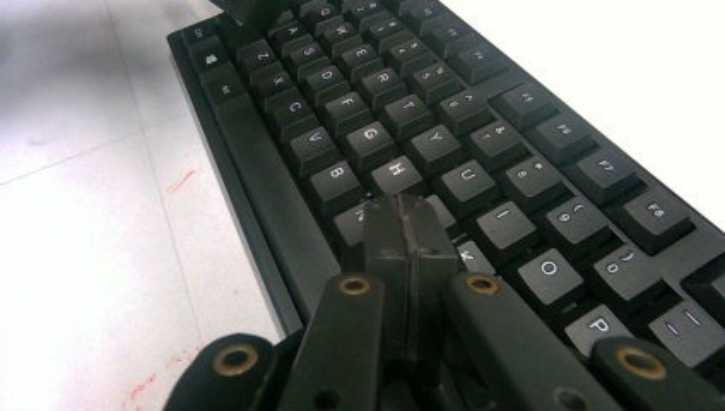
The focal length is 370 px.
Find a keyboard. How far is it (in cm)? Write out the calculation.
Location: (443, 110)
Endpoints: (207, 145), (695, 211)
Apparent span = √((695 - 207)² + (211 - 145)²) = 492 px
Real span ≈ 17.0 cm
Depth = focal length · real span / apparent span = 370 · 17.0 / 492 = 12.8 cm
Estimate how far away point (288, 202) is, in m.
0.126
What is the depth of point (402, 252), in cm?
7.6
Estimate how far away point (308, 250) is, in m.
0.116
